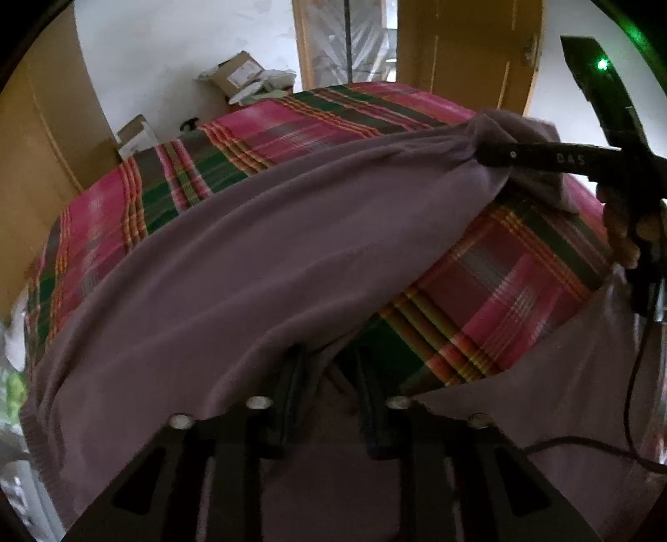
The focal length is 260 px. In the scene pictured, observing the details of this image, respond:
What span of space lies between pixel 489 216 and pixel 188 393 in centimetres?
24.2

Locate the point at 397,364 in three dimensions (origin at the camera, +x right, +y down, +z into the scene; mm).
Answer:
(33, 40, 124)

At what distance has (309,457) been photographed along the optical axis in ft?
0.317

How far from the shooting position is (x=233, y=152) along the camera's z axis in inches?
9.87

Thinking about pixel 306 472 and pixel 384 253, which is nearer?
pixel 306 472

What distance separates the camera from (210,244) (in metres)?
0.165

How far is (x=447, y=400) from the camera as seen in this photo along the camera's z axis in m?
0.103

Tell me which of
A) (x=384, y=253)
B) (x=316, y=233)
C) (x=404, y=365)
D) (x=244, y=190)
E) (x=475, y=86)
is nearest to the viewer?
(x=404, y=365)

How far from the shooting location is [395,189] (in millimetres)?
187

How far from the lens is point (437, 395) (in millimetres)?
105

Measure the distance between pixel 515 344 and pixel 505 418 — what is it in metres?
0.049

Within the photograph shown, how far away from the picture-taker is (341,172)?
196 millimetres

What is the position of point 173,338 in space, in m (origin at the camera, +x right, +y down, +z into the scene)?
(-0.090, 0.030, 0.123)

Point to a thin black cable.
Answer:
(634, 375)

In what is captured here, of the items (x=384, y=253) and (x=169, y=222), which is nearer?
(x=384, y=253)

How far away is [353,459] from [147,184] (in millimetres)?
343

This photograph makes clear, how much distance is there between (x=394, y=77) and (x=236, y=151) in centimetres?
188.7

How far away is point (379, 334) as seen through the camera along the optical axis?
0.133 meters

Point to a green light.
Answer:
(603,65)
